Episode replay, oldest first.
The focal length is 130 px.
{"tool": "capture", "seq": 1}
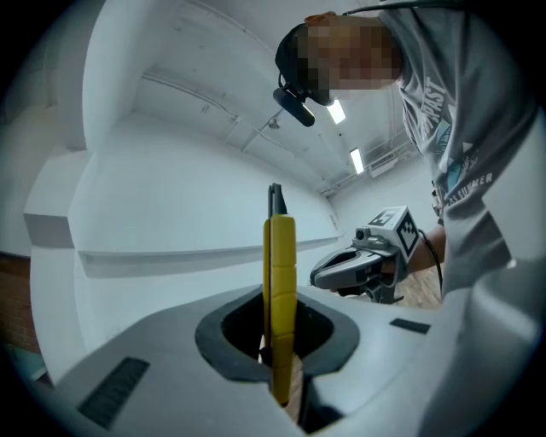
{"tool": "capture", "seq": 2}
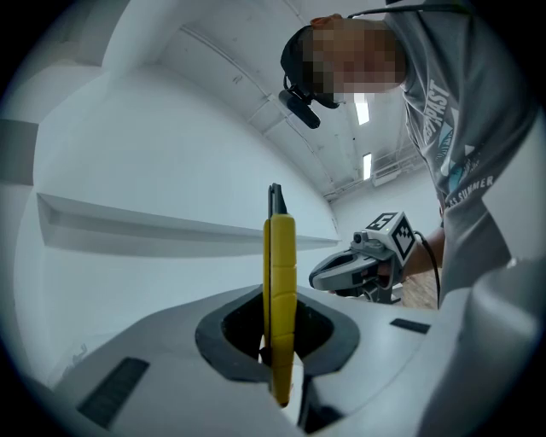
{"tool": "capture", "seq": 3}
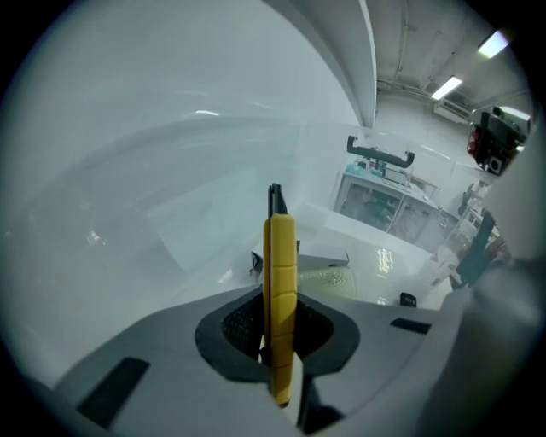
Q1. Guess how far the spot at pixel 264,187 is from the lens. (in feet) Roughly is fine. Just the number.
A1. 1

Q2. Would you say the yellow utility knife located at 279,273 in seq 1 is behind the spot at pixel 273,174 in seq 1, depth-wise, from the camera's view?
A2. No

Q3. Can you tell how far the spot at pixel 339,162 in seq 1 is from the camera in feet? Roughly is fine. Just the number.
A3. 9

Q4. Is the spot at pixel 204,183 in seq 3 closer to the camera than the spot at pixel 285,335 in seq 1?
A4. No

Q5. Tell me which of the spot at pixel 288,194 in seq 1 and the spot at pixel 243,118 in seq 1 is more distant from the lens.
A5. spot at pixel 288,194 in seq 1

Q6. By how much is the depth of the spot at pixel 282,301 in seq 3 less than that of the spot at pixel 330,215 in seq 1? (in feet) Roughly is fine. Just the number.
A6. 11

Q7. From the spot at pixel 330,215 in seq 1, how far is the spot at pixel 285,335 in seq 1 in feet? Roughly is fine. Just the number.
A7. 12

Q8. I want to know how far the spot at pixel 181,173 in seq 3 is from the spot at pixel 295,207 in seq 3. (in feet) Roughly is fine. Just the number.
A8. 1

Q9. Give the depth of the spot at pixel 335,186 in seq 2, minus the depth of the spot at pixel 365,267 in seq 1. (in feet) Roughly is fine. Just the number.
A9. 11

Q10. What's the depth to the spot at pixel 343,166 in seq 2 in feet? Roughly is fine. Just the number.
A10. 9

